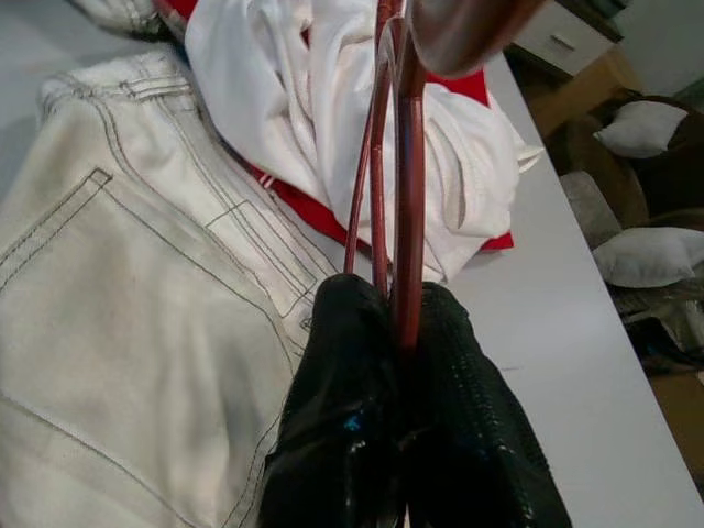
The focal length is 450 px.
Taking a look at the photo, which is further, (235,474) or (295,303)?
(295,303)

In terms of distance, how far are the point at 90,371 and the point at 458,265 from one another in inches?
10.83

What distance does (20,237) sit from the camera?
182mm

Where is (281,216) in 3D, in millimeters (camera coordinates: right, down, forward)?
(-49, -34, 323)

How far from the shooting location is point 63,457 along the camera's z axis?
0.502 feet

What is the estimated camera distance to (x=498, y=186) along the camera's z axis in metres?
0.35

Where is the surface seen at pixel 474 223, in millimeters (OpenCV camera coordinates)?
(98, -30, 348)

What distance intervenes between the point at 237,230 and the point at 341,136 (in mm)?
96

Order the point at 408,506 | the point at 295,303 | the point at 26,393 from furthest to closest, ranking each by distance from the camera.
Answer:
the point at 295,303, the point at 26,393, the point at 408,506

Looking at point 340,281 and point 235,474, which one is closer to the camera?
point 340,281

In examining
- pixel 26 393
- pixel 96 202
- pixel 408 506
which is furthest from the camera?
pixel 96 202

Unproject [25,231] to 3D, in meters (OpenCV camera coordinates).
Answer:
(-0.133, -0.013, 0.185)

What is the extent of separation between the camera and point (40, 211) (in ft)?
0.64

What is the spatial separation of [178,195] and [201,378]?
12.7 cm

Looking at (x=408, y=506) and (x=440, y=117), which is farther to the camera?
(x=440, y=117)

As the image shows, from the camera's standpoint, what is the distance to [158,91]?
0.974 ft

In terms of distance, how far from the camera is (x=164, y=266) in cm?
21.9

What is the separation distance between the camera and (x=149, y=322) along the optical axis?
19.8 cm

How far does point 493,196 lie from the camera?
1.156 ft

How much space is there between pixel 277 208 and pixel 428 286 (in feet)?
0.83

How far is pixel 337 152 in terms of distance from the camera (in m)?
0.31

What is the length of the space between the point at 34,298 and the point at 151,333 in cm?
4.5

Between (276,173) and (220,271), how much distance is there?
3.82 inches
